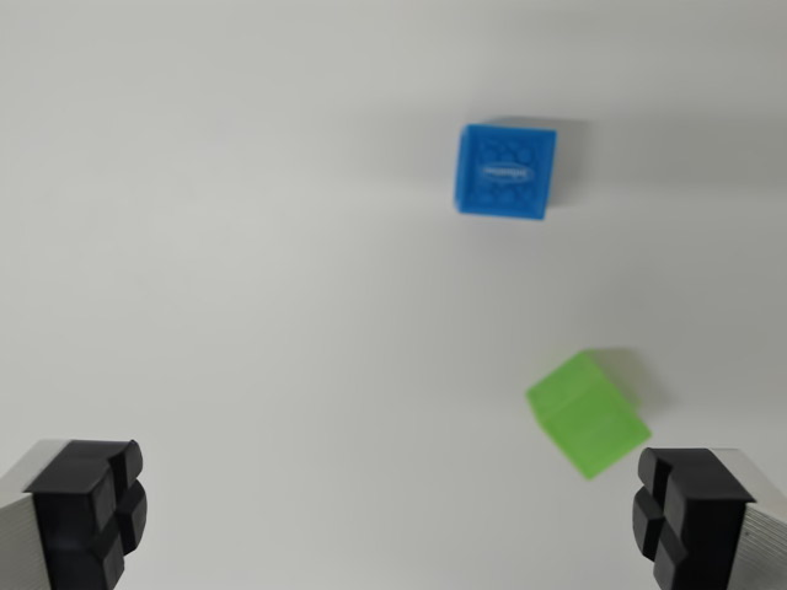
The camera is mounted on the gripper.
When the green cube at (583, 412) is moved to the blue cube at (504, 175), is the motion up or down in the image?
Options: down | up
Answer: up
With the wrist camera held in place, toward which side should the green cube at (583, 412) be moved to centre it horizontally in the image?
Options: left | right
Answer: left
